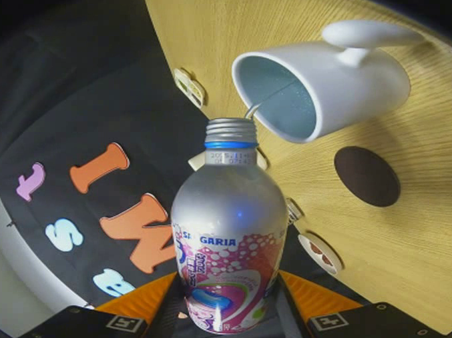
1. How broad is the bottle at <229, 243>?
2.2 in, roughly.
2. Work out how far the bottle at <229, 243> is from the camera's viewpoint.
Somewhere near 3.7 in.
